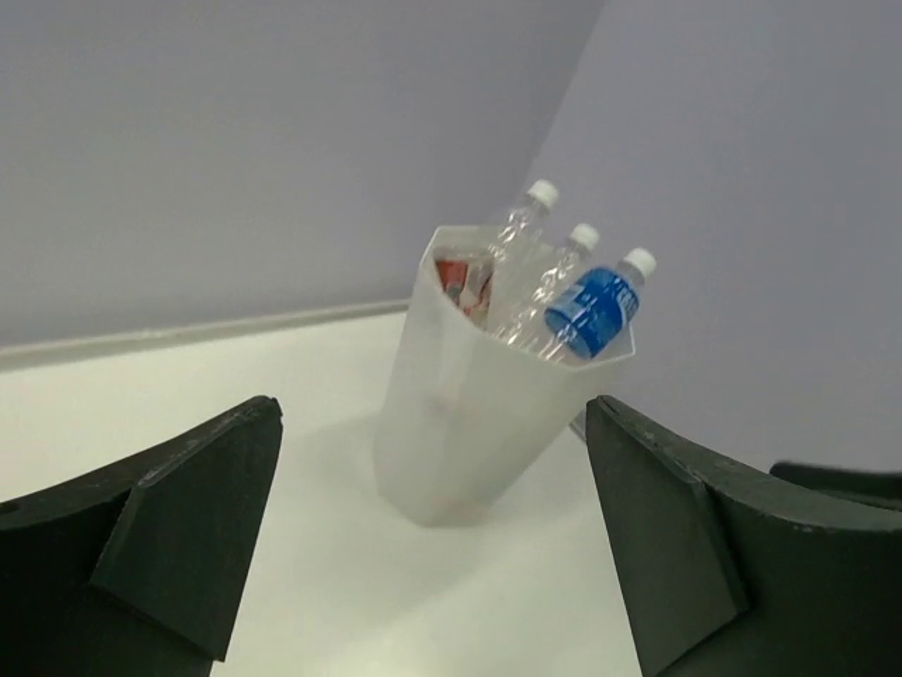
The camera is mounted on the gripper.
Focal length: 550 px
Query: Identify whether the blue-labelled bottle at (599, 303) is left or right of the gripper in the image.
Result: right
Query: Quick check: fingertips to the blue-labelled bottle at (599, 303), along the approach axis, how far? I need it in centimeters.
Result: 27.3 centimeters
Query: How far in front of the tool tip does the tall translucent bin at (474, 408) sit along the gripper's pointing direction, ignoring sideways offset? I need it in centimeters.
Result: 18.4 centimeters
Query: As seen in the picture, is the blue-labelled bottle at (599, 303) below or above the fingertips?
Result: above
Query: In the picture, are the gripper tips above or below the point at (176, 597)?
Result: above
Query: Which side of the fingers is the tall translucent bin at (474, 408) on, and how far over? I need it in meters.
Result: 0.024 meters right
